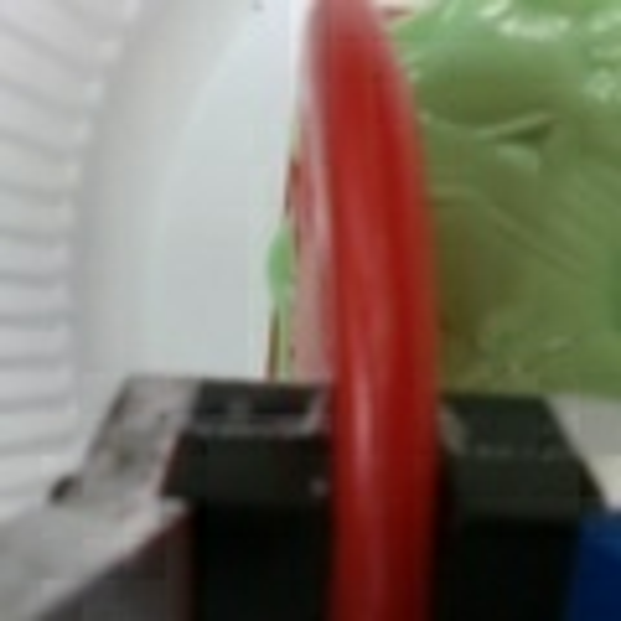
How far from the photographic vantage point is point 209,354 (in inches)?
5.54

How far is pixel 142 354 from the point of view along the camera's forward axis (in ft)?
0.47

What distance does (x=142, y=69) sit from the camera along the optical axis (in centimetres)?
12.8

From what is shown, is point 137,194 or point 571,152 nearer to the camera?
point 571,152

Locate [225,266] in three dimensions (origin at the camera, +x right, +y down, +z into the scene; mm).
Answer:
(-19, -12, 136)

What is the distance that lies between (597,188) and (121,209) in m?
0.08

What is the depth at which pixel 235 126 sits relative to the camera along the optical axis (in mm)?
129

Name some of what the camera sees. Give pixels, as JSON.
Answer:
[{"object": "red disc", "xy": [375, 261]}]

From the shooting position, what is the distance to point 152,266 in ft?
0.46

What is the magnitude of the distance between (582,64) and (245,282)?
67 millimetres

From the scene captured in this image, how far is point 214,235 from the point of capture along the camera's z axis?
0.14 meters

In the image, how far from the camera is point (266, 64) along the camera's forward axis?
12.4cm

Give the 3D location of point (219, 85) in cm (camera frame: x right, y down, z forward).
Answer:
(-1.9, -4.0, 12.7)

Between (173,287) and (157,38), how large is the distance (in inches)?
1.61

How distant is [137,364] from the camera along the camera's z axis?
0.14 meters

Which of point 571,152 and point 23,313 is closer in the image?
point 571,152

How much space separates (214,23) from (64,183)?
38mm
